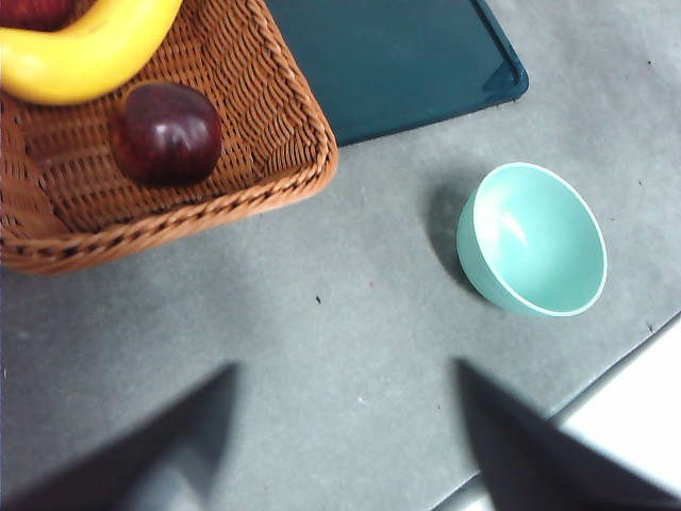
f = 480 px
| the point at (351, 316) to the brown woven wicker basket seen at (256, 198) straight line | 0.114 metres |
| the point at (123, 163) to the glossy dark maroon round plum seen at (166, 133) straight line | 0.032 metres |
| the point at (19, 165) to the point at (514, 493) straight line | 0.293 metres |
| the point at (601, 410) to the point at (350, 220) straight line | 0.255 metres |
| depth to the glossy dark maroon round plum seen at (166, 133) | 0.263 metres |
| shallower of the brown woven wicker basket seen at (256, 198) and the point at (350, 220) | the brown woven wicker basket seen at (256, 198) |
